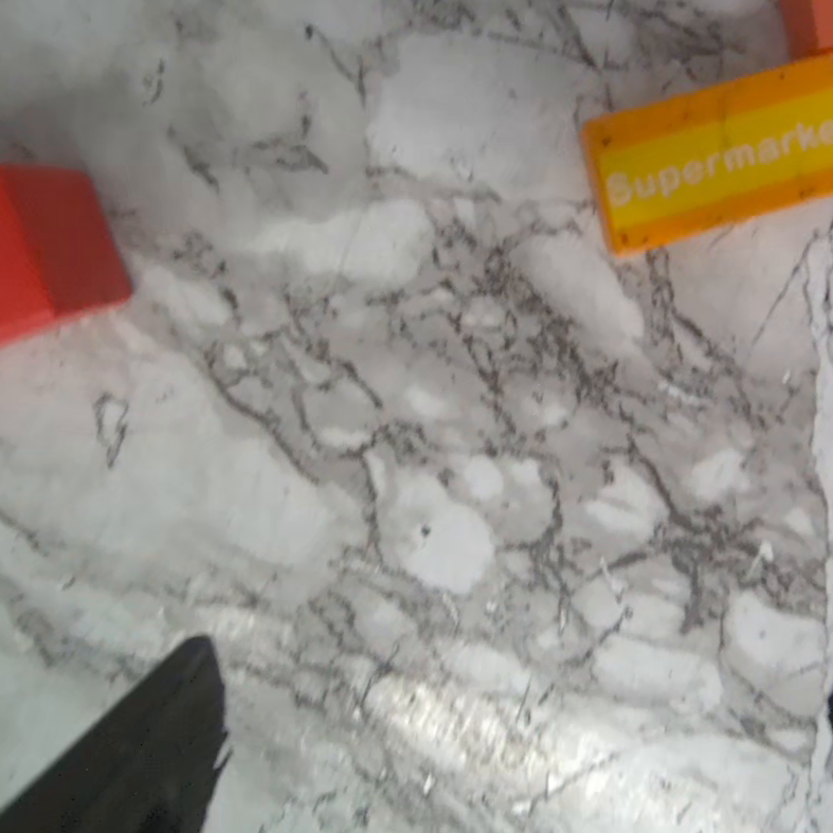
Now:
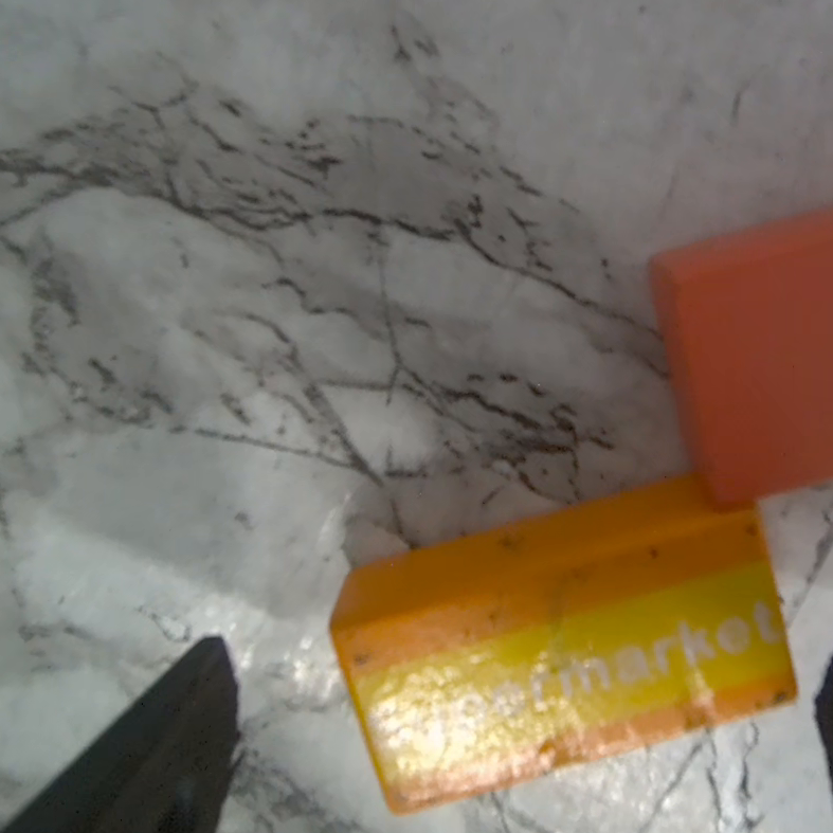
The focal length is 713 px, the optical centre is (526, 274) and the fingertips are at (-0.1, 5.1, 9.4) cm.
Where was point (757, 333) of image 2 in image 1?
out of view
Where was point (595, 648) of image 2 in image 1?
[746, 138]
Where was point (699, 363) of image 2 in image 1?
out of view
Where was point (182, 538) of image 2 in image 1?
[474, 108]
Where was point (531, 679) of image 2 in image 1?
[707, 158]
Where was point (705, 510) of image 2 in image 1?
[811, 56]
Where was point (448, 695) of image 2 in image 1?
[656, 168]
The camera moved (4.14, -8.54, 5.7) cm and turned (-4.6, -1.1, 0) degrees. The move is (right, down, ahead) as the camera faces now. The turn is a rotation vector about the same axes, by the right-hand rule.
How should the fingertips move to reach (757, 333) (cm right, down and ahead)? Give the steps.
In image 1: out of view, so can't triangulate
Depth by eye ~ 8.7 cm
Right of the camera = (x - centre x) * depth / focal length = (757 - 526) * 8.7 / 713 = 2.8 cm
Down from the camera = (y - centre y) * depth / focal length = (333 - 274) * 8.7 / 713 = 0.7 cm
From the fingertips = (right, down, depth) - fingertips = (2.8, 0.7, 8.7) - (-0.1, 5.1, 9.4) = (2.9, -4.4, -0.7) cm
Is that point where the fingertips would close? no
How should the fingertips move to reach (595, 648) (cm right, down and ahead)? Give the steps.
In image 1: (746, 138)
Lens distortion: small
Corrected for the turn = (746, 138) rotated by (4.6, 1.1, 0) degrees = (765, 77)
Shift in y = 77 - 648 = -571 px
Pixels from centre = 77 - 274 = -197 px
Depth = (focal length * move down - pixels from centre * move ahead) / shift = (713 * (-8.54) - (-197) * 5.7) / (-571) = (-6089.02 - (-1122.9)) / (-571) = -4966.12 / (-571) = 8.7 cm
Right of the camera ~ 0.8 cm
Down from the camera ~ 4.3 cm
From the fingertips = (right, down, depth) - fingertips = (0.8, 4.3, 8.7) - (-0.1, 5.1, 9.4) = (0.9, -0.8, -0.7) cm
Is that point where the fingertips would close? maybe
